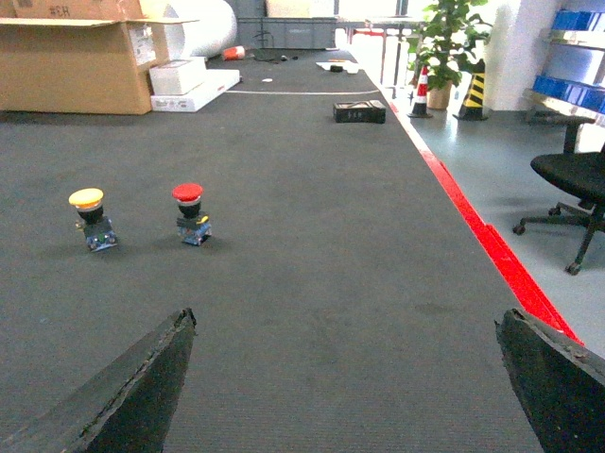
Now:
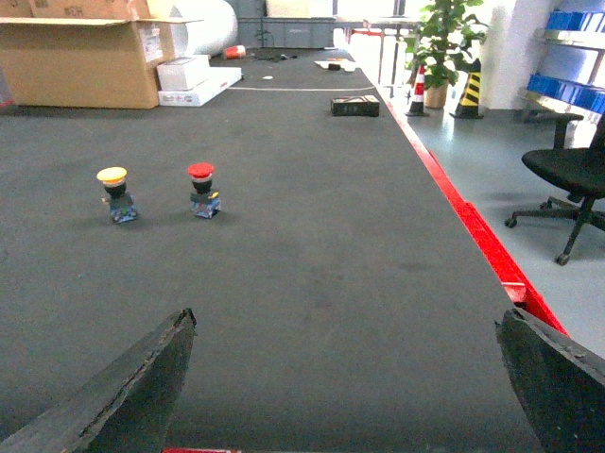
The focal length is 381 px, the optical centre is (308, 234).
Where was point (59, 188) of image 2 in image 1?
[33, 207]
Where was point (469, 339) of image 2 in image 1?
[505, 409]
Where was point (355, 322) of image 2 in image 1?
[367, 385]
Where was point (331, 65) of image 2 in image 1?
[333, 67]
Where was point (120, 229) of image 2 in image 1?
[96, 259]
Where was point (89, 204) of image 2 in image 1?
[63, 227]
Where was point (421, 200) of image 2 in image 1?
[435, 222]
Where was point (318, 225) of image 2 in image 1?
[321, 253]
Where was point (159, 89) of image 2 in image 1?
[151, 93]
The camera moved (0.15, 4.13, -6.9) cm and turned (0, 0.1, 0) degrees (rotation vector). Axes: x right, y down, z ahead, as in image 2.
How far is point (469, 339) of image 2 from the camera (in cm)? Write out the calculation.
Same point in image 1: (505, 409)
Lens distortion: small
Corrected for the turn = (505, 409) rotated by (0, -0.1, 0) degrees = (504, 409)
Shift in y = 409 - 339 = 70 px
Pixels from centre = 409 - 234 = 175 px
Depth = (focal length * move down - pixels from centre * move ahead) / shift = (381 * 4.13 - 175 * (-6.9)) / 70 = (1573.53 - (-1207.5)) / 70 = 2781.03 / 70 = 39.7 cm
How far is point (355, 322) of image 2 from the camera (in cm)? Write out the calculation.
Same point in image 1: (367, 385)
Lens distortion: small
Corrected for the turn = (367, 385) rotated by (0, -0.1, 0) degrees = (366, 385)
Shift in y = 385 - 322 = 63 px
Pixels from centre = 385 - 234 = 151 px
Depth = (focal length * move down - pixels from centre * move ahead) / shift = (381 * 4.13 - 151 * (-6.9)) / 63 = (1573.53 - (-1041.9)) / 63 = 2615.43 / 63 = 41.5 cm
